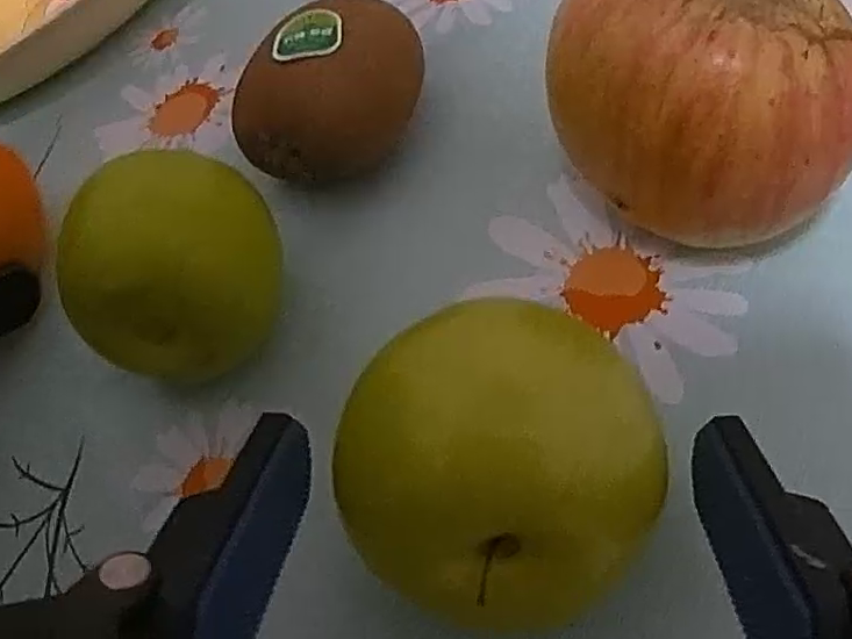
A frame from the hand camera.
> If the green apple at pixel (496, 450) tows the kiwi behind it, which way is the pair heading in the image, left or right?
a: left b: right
b: right
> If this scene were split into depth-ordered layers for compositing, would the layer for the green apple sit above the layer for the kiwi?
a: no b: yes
b: yes
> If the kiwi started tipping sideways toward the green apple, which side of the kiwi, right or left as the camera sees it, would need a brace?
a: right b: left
a: right
